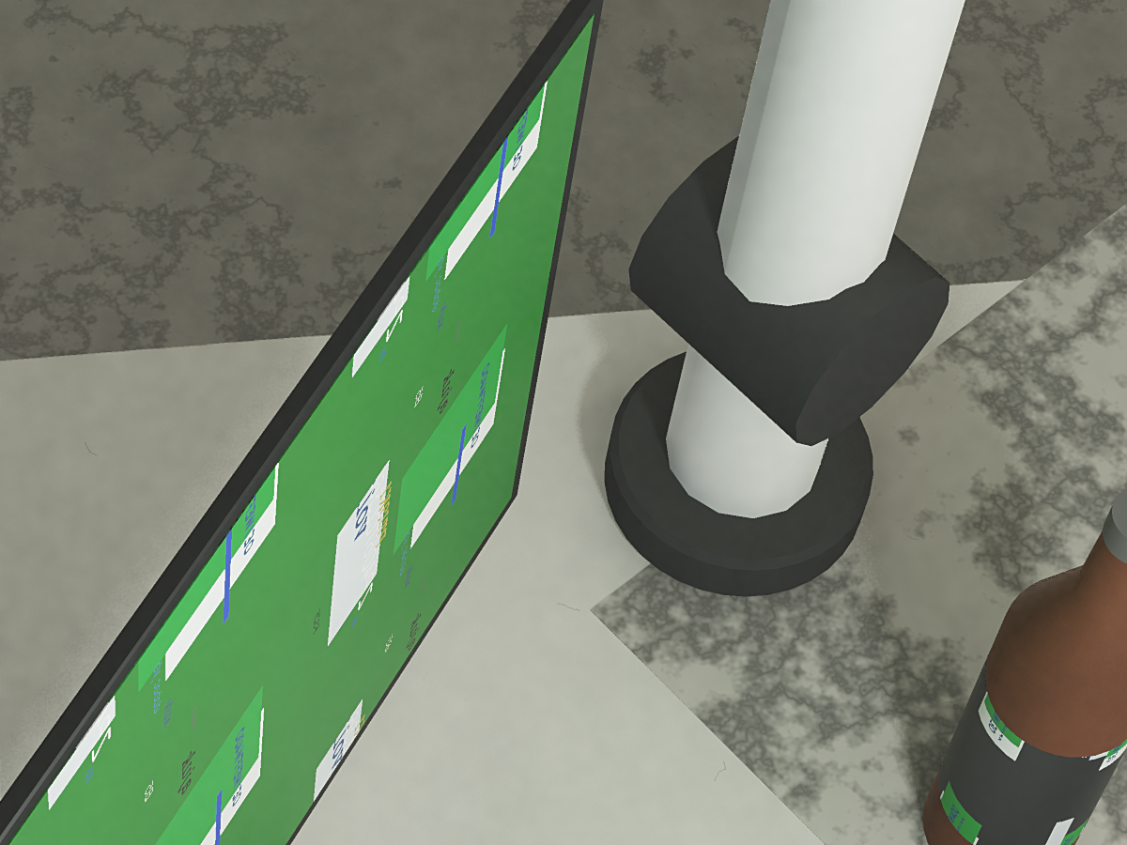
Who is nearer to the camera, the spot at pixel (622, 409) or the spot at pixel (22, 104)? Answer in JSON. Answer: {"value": "spot at pixel (622, 409)"}
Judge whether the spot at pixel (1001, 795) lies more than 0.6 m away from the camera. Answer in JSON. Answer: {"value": true}
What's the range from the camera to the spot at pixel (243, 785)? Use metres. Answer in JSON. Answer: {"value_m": 1.34}
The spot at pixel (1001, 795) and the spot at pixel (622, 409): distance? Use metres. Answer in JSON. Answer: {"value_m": 0.31}
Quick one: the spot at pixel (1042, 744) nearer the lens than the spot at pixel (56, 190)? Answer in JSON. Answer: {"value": true}
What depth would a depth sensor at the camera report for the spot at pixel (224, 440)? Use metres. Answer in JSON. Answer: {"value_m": 1.76}
